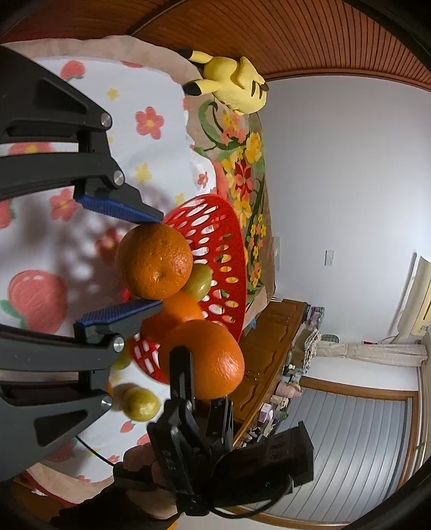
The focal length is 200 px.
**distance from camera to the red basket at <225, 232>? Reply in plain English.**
The camera is separated from the red basket at <225, 232> by 30 cm.

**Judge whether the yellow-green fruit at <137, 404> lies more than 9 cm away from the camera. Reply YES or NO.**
YES

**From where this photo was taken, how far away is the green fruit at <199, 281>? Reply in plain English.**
The distance between the camera and the green fruit at <199, 281> comes out to 29 cm.

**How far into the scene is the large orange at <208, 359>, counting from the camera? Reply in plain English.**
In camera coordinates, the large orange at <208, 359> has a depth of 15 cm.

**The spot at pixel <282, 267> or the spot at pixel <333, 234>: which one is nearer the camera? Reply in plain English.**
Between the spot at pixel <282, 267> and the spot at pixel <333, 234>, the one closer to the camera is the spot at pixel <333, 234>.

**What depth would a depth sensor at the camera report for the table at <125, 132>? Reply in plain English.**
The distance between the camera and the table at <125, 132> comes out to 21 cm.

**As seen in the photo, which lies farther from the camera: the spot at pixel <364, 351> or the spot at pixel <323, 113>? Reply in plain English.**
Ranking the spot at pixel <364, 351> and the spot at pixel <323, 113> by depth, the farther comes out as the spot at pixel <364, 351>.

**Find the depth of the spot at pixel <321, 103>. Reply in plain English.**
The spot at pixel <321, 103> has a depth from the camera of 122 cm.

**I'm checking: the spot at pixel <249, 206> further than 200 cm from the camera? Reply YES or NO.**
NO

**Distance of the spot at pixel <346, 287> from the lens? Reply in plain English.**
Seen from the camera, the spot at pixel <346, 287> lies at a depth of 181 cm.

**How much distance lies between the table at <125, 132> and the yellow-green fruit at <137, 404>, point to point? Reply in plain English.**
From the table at <125, 132> to the yellow-green fruit at <137, 404> it is 37 cm.

